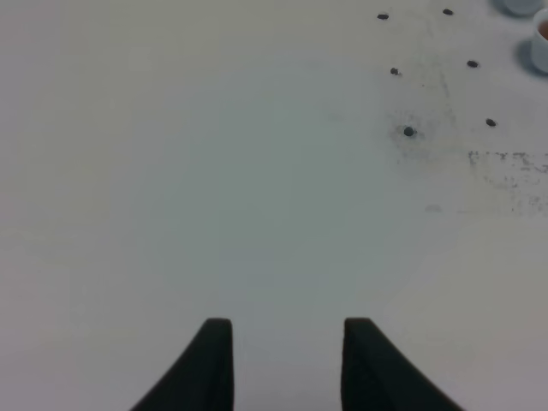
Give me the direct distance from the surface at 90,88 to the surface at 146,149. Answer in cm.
Approx. 8.9 cm.
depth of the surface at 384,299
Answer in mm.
Approx. 350 mm.
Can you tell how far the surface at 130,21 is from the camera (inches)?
Approx. 20.1 in.
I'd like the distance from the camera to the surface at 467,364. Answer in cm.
Approx. 32.6 cm.
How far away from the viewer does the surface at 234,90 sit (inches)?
Approx. 18.1 in.
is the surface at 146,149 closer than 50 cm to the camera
Yes.
